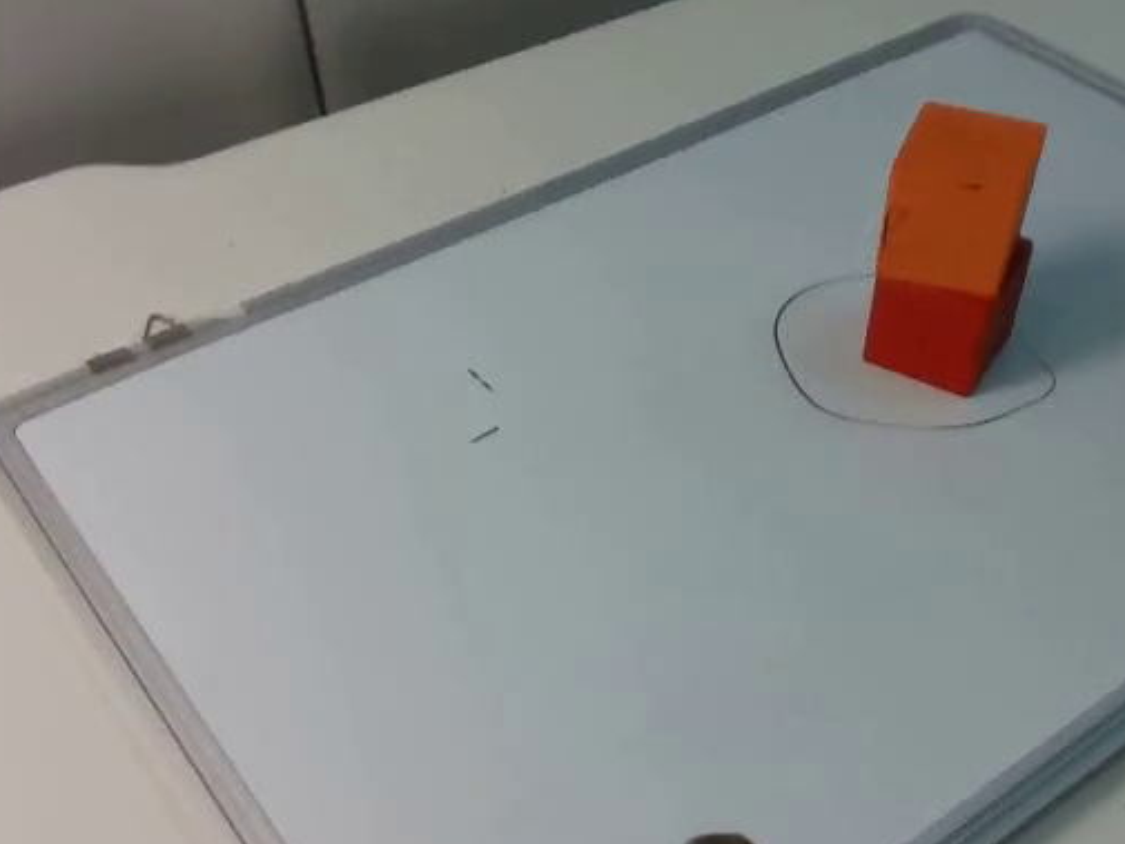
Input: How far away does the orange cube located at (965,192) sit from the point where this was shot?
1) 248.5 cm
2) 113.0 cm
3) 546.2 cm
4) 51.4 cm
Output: 4
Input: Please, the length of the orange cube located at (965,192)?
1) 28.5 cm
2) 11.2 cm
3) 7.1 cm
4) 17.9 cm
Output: 2
